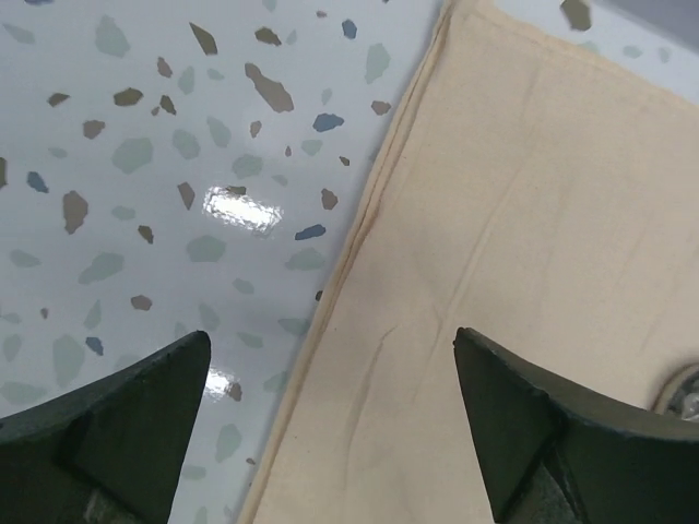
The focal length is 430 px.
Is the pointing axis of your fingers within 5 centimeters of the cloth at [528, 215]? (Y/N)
N.
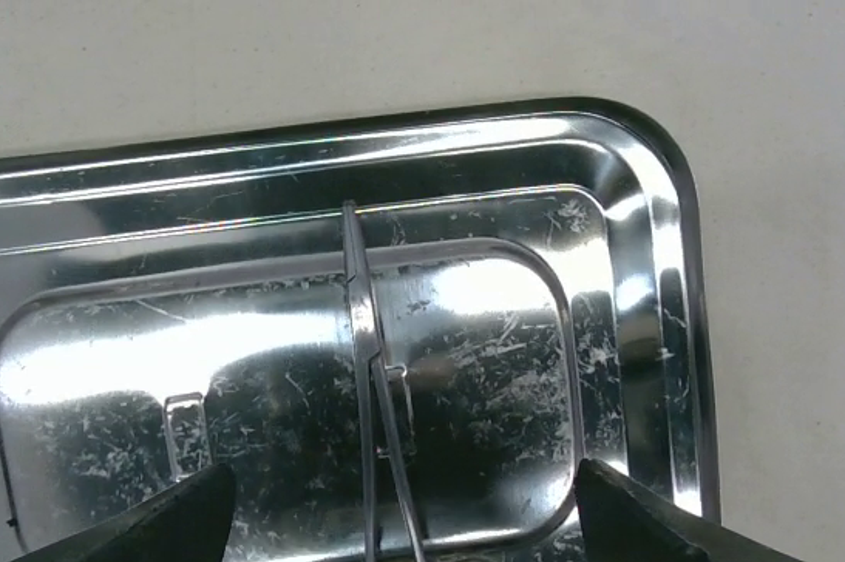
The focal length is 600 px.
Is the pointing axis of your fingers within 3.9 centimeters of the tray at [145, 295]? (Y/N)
N.
